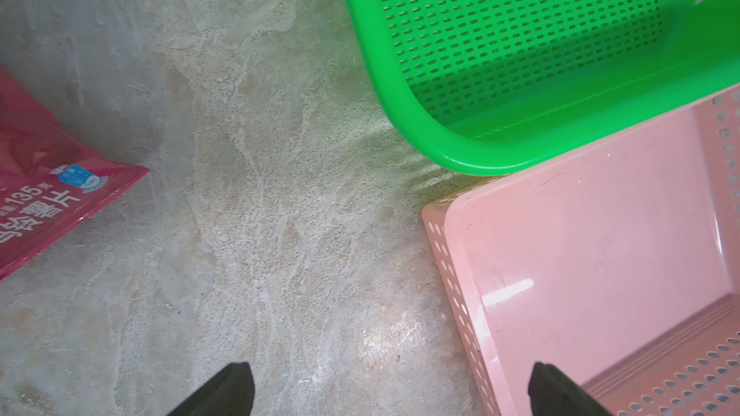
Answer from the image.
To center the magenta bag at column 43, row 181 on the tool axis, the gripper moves 17.0 centimetres to the left and 3.0 centimetres up.
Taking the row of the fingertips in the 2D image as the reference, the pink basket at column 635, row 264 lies above it.
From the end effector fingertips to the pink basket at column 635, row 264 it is 31.1 centimetres.
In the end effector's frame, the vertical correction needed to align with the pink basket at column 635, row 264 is 9.7 centimetres down.
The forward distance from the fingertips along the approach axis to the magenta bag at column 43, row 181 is 7.1 centimetres.
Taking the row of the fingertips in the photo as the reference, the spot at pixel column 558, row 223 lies above it.
